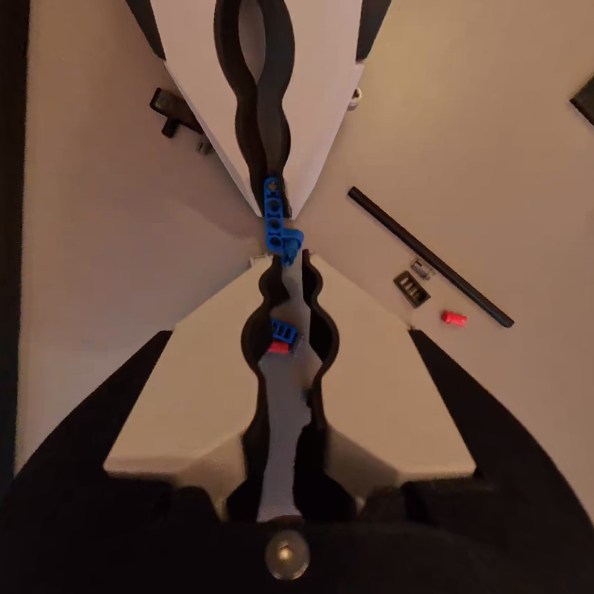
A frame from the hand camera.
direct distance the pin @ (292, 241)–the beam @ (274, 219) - 1.2 cm
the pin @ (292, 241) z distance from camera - 15.9 cm
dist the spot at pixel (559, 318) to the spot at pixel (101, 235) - 21.1 cm
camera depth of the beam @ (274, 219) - 15.6 cm
